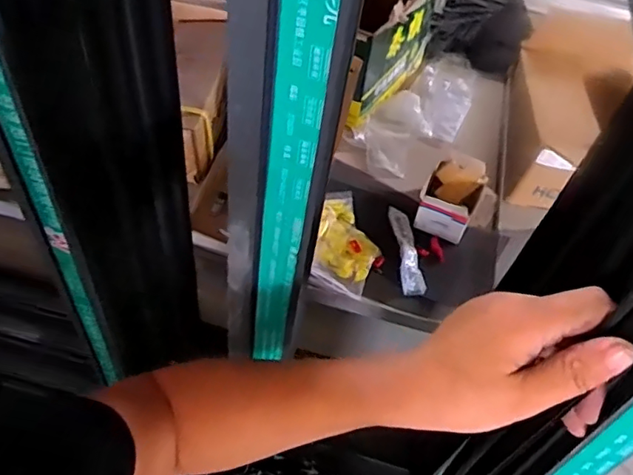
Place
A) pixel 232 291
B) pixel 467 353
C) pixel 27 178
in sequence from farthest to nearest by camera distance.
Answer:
pixel 27 178 > pixel 232 291 > pixel 467 353

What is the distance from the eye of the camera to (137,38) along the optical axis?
1.685 feet

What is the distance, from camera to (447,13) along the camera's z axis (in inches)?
54.36

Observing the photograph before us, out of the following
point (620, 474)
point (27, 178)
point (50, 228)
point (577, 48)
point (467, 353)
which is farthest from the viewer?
point (577, 48)

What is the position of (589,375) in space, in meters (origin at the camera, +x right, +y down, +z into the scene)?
(0.136, 0.069, 0.269)

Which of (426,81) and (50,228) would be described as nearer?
(50,228)

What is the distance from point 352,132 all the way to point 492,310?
0.89 metres

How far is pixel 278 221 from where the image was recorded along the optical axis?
344 mm

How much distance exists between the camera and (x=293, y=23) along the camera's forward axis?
241 millimetres

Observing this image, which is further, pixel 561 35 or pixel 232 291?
pixel 561 35

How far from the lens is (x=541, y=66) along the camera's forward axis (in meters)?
1.30

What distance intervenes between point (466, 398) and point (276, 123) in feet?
0.58

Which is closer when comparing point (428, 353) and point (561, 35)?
point (428, 353)

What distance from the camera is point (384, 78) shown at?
1.18m

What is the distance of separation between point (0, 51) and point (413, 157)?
34.60 inches

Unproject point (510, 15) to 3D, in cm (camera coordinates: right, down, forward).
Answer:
(48.4, -55.2, 134.2)

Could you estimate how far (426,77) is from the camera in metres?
1.31

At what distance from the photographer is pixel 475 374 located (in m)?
0.28

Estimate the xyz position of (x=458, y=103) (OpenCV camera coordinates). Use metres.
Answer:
(0.329, -0.310, 1.253)

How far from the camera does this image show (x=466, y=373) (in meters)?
0.28

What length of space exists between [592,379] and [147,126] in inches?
19.42

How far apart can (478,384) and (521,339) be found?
32mm

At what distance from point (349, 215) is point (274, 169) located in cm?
73.0
